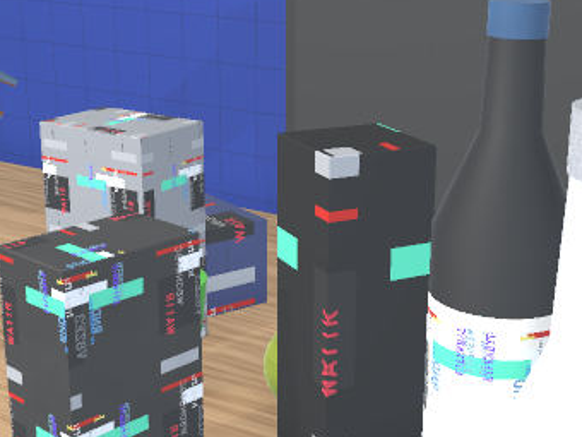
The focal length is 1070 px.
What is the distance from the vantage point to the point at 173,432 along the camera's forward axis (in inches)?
24.74

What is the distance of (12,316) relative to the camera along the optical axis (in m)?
0.590

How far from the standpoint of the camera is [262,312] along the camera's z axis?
3.040 ft

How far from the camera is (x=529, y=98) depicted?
512 mm

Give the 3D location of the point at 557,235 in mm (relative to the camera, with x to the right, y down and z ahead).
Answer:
(130, 8, 516)

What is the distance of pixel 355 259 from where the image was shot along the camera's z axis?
2.016 ft

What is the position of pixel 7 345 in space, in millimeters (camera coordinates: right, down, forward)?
(-156, 70, 600)

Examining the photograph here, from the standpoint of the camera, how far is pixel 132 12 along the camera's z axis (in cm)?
124.7

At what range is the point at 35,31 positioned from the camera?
1.339m

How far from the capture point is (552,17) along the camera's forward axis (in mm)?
757

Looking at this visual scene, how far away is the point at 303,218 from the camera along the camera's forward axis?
0.629 meters
